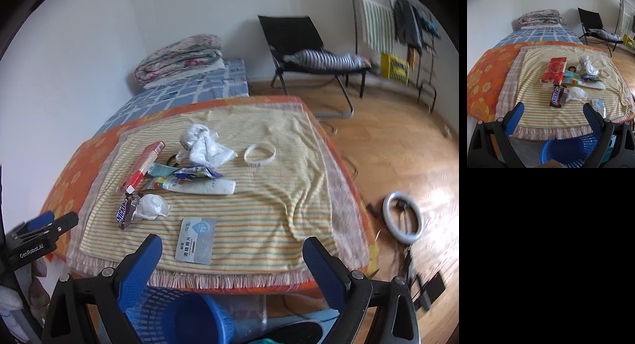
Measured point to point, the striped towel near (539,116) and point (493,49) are 0.787 m apart.
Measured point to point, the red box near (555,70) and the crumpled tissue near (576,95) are 0.126 m apart.
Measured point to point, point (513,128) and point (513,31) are 1.540 m apart.
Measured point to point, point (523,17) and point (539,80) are 1.250 m apart.
